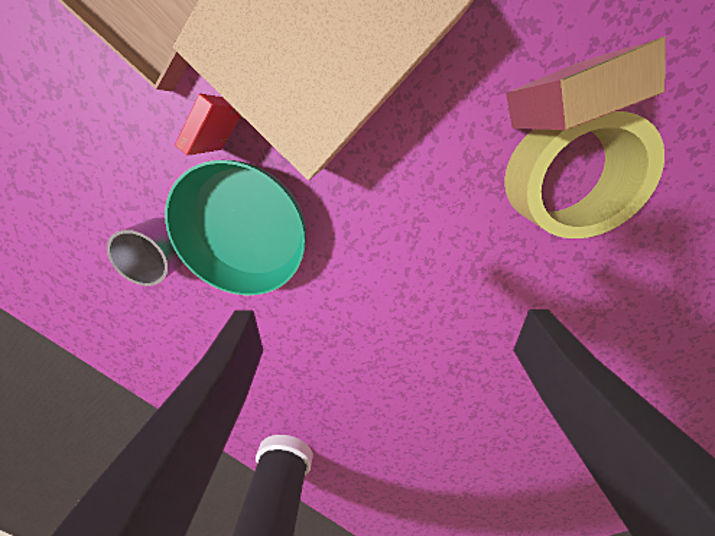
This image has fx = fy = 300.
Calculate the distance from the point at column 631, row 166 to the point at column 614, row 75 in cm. 10.5
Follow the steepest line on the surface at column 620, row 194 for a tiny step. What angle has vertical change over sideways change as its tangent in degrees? 90
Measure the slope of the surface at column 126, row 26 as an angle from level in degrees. 0
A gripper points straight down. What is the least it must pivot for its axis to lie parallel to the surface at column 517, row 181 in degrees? 0
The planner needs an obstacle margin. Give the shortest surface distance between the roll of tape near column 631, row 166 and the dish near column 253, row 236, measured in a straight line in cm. 19.4
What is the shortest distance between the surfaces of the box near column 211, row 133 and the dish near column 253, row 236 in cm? 0.7
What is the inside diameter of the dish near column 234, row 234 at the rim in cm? 13.3
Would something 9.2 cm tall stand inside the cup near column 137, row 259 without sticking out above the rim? No.
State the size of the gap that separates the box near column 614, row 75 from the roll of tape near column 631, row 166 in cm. 0.5
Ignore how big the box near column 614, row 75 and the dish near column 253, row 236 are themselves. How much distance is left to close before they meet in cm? 20.3
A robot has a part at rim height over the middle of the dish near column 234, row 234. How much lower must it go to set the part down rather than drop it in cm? 3.1
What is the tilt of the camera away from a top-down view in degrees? 26
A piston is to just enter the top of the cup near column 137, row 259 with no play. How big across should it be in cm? 5.5
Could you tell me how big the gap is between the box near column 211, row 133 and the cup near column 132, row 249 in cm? 10.1
